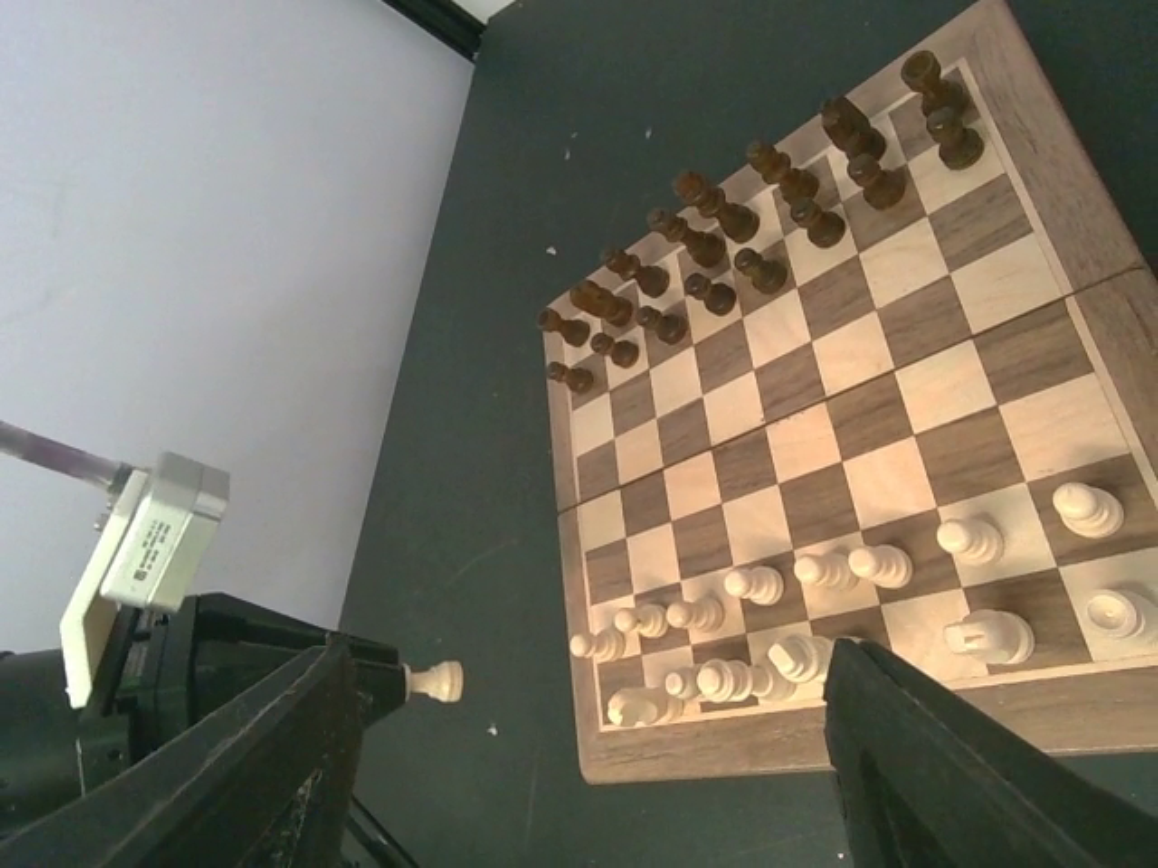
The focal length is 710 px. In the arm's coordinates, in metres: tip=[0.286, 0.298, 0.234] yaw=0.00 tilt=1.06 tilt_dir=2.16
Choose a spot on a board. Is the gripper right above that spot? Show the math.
Board: pixel (934, 375)
Where the gripper would land: (1034, 692)
Error right in the picture ≈ -0.010 m
Error up in the picture ≈ 0.115 m
Picture right, in the arm's axes = (cos(yaw), sin(yaw)) = (cos(0.00), sin(0.00)) = (1.000, 0.000)
Picture up, in the arm's axes = (-sin(yaw), cos(yaw)) = (0.000, 1.000)
Move = error right * picture right + error up * picture up = -0.010 * (1.000, 0.000) + 0.115 * (0.000, 1.000) = (-0.010, 0.115) m
Goal = tip + move = (0.286, 0.298) + (-0.010, 0.115) = (0.276, 0.413) m
Distance to move = sqrt((-0.010)^2 + 0.115^2) = 0.115 m
Lined up (within 0.02 m)? 0.115 >= 0.02, so no
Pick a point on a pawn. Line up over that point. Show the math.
Pawn: pixel (825, 225)
Where the gripper would land: (1034, 692)
Error right in the picture ≈ -0.039 m
Error up in the picture ≈ 0.194 m
Picture right, in the arm's axes = (cos(yaw), sin(yaw)) = (cos(0.00), sin(0.00)) = (1.000, 0.000)
Picture up, in the arm's axes = (-sin(yaw), cos(yaw)) = (0.000, 1.000)
Move = error right * picture right + error up * picture up = -0.039 * (1.000, 0.000) + 0.194 * (0.000, 1.000) = (-0.039, 0.194) m
Goal = tip + move = (0.286, 0.298) + (-0.039, 0.194) = (0.247, 0.492) m
Distance to move = sqrt((-0.039)^2 + 0.194^2) = 0.198 m
Lined up before moving (within 0.02 m)? 0.198 >= 0.02, so no
